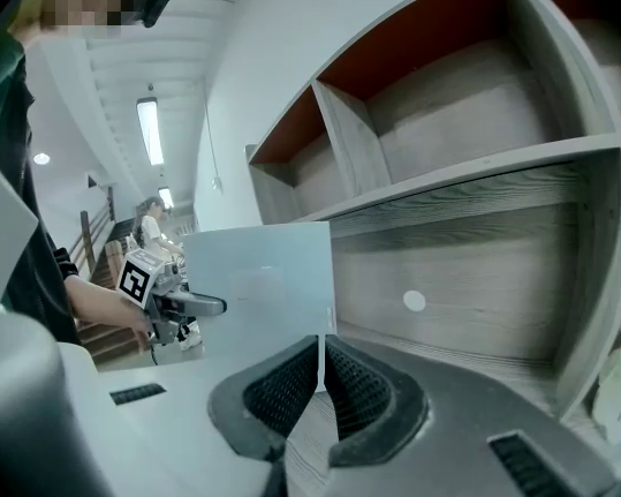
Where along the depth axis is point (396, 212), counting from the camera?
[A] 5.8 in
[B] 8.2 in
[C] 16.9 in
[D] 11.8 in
D
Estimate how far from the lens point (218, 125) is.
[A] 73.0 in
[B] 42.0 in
B
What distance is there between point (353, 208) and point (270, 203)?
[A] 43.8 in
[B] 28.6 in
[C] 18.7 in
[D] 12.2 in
D
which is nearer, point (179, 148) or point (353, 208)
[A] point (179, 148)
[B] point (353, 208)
B
